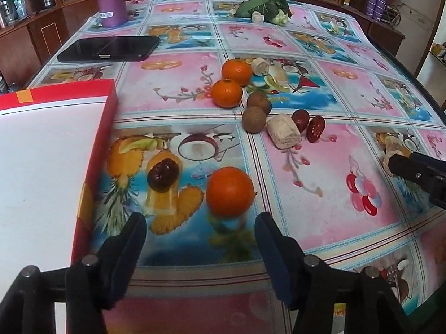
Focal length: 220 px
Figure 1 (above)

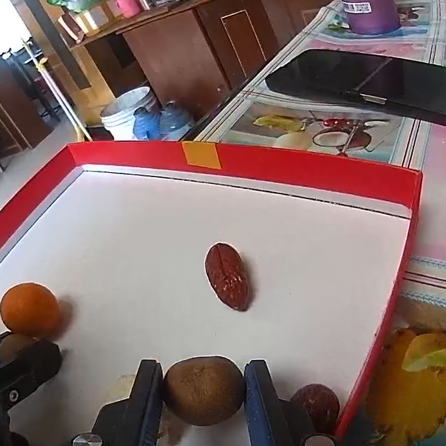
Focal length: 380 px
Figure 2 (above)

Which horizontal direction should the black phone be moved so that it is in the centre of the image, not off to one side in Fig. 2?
Left.
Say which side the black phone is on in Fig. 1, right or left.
Left.
